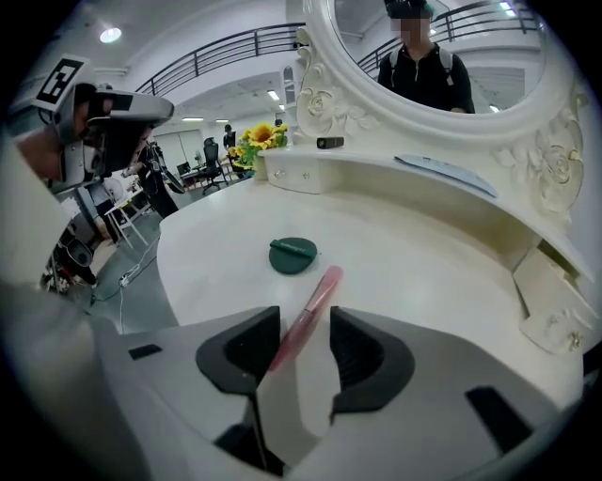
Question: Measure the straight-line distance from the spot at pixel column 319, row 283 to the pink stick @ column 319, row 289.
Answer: ~0.8 cm

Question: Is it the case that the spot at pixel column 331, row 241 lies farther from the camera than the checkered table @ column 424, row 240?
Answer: I can't spot any checkered table.

